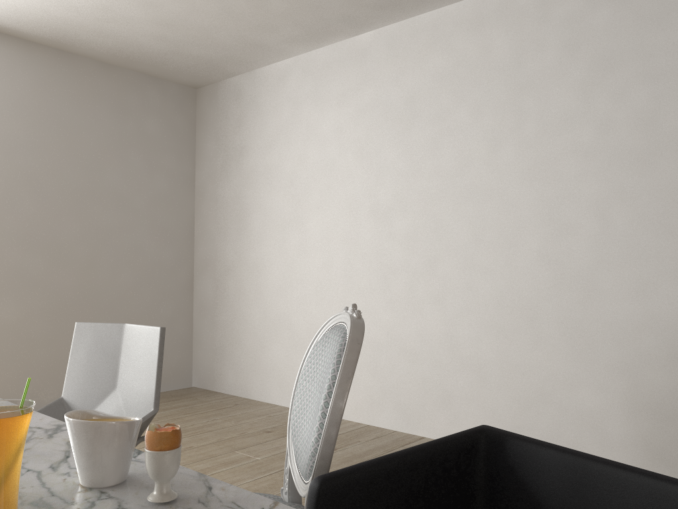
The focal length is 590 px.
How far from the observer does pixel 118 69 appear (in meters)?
4.21

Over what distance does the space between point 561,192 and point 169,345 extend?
10.1ft

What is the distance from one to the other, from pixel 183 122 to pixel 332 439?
3.99m

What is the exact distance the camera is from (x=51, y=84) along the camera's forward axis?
3.86 metres

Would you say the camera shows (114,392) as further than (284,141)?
No

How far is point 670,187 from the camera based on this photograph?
249 centimetres

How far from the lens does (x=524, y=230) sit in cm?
290

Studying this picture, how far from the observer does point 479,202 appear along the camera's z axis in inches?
121

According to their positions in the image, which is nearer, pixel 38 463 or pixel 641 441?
pixel 38 463

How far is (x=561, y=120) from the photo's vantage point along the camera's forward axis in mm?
2799

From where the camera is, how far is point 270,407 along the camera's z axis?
12.9 ft

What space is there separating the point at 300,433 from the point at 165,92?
382 cm

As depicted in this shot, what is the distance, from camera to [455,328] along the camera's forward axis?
314cm

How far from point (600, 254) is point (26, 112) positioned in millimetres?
3468

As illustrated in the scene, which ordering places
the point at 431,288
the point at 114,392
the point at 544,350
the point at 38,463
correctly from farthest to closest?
the point at 431,288
the point at 544,350
the point at 114,392
the point at 38,463

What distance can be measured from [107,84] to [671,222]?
3.63 m

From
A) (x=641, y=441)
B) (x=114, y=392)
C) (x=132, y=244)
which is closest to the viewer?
(x=114, y=392)

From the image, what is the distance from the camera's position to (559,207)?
9.17 feet

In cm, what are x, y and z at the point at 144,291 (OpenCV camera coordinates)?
(-144, 28, 435)

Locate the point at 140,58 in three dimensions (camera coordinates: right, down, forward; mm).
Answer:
(-1371, -1352, 4058)

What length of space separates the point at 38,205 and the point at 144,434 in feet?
5.41

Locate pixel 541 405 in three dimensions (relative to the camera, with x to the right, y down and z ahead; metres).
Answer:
(0.97, 0.72, 2.82)

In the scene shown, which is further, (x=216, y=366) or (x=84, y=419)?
(x=216, y=366)
